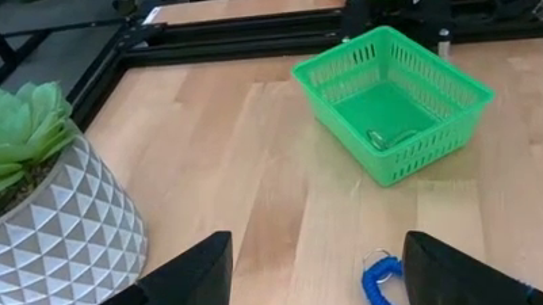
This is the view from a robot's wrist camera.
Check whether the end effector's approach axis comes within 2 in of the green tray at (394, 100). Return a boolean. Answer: False
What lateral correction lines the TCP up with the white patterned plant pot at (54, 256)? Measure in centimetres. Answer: My estimate is 16.2 cm to the left.
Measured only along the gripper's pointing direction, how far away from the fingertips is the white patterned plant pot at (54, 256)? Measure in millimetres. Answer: Roughly 160 mm.
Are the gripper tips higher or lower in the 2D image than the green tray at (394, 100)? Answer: In the 2D image, the gripper tips appear lower than the green tray at (394, 100).
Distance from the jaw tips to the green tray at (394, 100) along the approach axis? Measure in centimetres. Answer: 34.9 cm along the approach axis.
